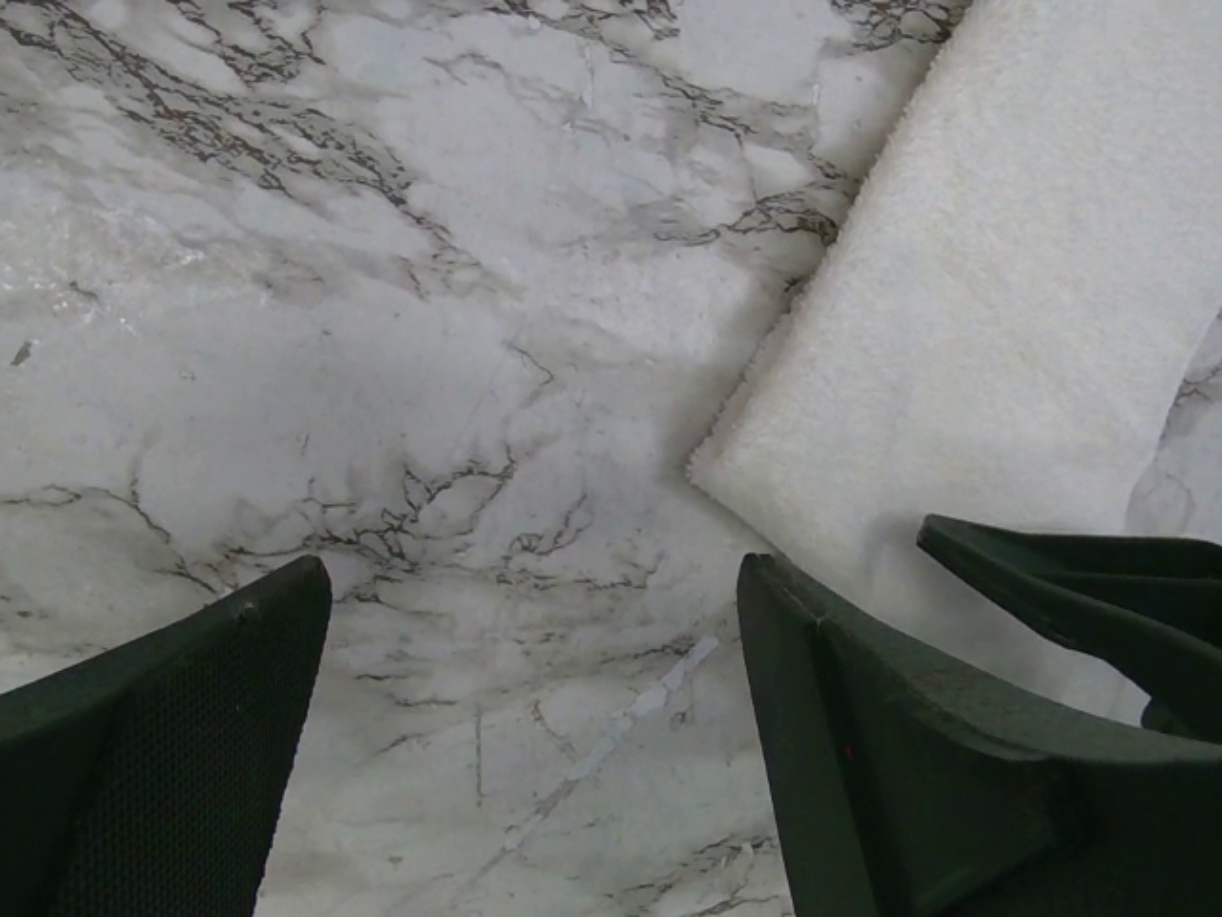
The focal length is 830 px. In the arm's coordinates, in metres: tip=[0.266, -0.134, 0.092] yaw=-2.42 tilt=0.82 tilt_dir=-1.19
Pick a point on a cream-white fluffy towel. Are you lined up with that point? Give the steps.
Cream-white fluffy towel: at (967, 371)
Where the gripper would land if lowered straight down: (438, 504)
Gap right in the image ≈ 0.171 m
Gap up in the image ≈ 0.036 m
Image right, in the arm's axes = (cos(yaw), sin(yaw)) = (cos(-2.42), sin(-2.42)) = (-0.751, -0.661)
Image up, in the arm's axes = (-sin(yaw), cos(yaw)) = (0.661, -0.751)
Move = gap right × image right + gap up × image up = 0.171 × (-0.751, -0.661) + 0.036 × (0.661, -0.751) = (-0.105, -0.140) m
Target = tip + move = (0.266, -0.134) + (-0.105, -0.140) = (0.161, -0.274) m
Length of the move = √((-0.105)² + (-0.140)²) = 0.175 m
Lined up (within 0.02 m)? 0.175 ≥ 0.02, so no
